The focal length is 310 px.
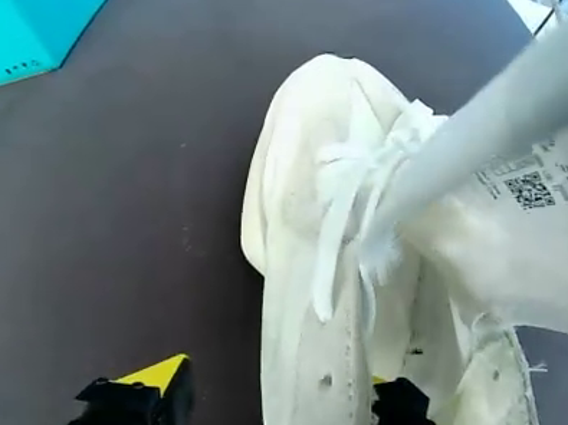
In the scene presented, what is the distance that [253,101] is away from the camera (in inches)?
7.86

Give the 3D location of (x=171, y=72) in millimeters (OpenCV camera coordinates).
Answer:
(-83, -110, 205)

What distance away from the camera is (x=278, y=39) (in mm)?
225

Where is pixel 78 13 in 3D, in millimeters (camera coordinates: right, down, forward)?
(-196, -210, 204)

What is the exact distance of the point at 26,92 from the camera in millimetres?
194

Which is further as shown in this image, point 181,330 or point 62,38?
point 62,38

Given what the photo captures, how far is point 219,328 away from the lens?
150 millimetres

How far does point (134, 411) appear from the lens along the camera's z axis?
0.06 meters

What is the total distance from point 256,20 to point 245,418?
0.30 meters

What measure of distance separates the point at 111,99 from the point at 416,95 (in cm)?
23.8

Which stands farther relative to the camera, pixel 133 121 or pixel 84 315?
pixel 133 121

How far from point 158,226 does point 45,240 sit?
0.08 meters

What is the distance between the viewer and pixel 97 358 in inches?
5.31

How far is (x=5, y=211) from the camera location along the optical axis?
0.513ft

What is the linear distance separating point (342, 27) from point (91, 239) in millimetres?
267

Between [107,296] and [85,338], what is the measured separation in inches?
1.18

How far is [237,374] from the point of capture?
0.466 ft

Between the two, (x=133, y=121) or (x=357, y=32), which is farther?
(x=357, y=32)

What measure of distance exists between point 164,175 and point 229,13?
17.6cm

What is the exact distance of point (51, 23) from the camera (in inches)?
6.77

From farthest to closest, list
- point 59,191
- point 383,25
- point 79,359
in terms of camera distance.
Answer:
point 383,25, point 59,191, point 79,359

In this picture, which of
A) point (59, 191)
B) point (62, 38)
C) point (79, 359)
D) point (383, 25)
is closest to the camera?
point (79, 359)

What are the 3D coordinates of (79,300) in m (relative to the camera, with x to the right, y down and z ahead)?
(-0.120, 0.050, 0.145)
